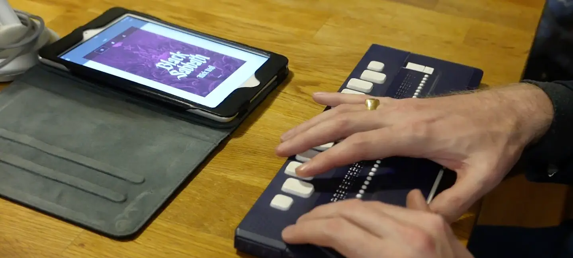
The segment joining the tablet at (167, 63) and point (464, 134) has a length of 26.9 cm.
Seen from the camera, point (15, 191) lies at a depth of 61.6 cm.
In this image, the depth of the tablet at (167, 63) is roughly 72.6 cm.
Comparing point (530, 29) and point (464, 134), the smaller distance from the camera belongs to point (464, 134).
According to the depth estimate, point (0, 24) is 72.9 cm from the camera.
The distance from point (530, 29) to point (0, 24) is 52.1 cm.
